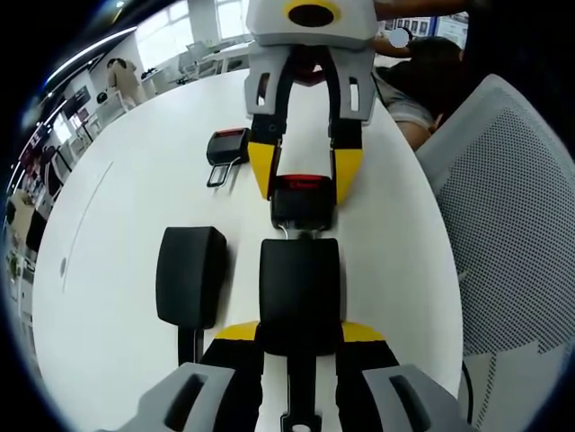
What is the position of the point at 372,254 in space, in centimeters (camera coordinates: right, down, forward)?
(6.4, 2.0, 15.1)

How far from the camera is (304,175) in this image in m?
0.155

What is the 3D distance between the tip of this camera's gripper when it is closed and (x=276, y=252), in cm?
4.8

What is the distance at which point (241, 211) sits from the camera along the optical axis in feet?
0.563

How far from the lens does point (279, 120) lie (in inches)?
5.10

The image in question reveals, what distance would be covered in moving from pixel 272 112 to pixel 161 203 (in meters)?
0.161

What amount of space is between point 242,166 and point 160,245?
0.123 meters

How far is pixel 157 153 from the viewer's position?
0.229m

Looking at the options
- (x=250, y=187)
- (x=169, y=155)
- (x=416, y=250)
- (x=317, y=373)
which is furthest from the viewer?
(x=169, y=155)

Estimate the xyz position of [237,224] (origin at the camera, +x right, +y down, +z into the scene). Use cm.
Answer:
(-5.3, -0.5, 16.5)

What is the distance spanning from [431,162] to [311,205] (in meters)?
0.194

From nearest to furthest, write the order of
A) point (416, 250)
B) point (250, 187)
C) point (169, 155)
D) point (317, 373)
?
point (317, 373) < point (416, 250) < point (250, 187) < point (169, 155)

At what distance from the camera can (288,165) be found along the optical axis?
0.649 feet

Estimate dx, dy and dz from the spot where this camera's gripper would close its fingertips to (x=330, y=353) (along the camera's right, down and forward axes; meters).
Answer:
(0.017, 0.015, -0.020)

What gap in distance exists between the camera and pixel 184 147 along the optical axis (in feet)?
0.746

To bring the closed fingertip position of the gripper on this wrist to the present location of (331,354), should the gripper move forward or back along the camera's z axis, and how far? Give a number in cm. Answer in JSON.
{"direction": "back", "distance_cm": 2.0}

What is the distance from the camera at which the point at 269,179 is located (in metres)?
0.153

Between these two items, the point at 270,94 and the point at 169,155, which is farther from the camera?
the point at 169,155

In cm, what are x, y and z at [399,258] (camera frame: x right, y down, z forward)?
(9.0, 2.5, 14.8)

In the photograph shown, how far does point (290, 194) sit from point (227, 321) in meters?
0.113

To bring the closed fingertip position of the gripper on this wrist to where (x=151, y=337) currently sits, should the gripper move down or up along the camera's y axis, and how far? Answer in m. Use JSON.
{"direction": "down", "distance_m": 0.039}

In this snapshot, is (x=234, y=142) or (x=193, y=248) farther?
(x=234, y=142)

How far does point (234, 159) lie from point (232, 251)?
102mm

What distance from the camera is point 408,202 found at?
0.175 metres

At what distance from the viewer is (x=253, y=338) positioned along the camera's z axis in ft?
0.270

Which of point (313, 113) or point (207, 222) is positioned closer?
point (207, 222)

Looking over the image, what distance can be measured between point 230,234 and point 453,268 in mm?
219
